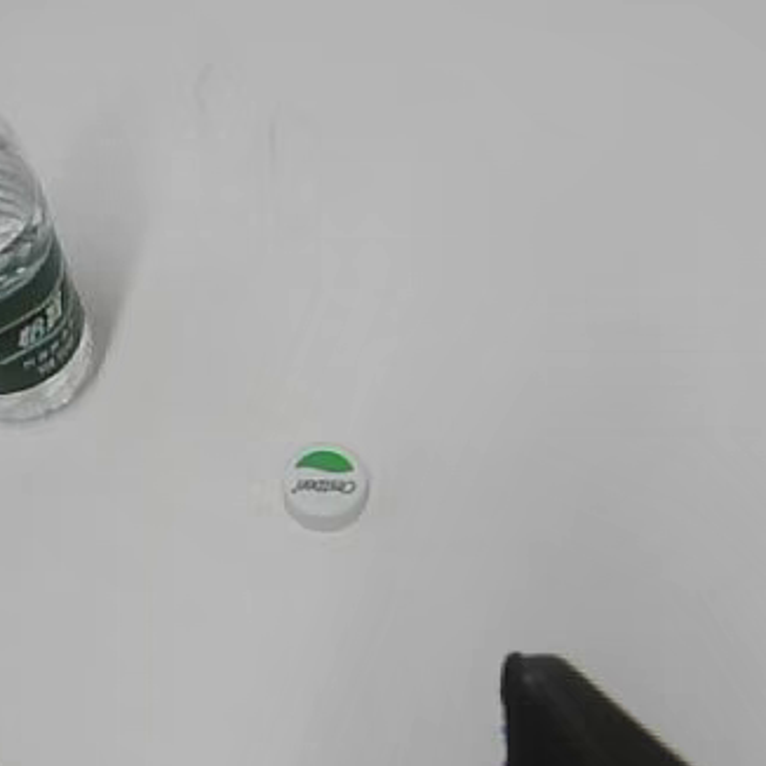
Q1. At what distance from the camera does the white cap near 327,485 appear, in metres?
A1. Looks like 0.42 metres.

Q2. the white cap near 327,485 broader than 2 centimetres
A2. yes

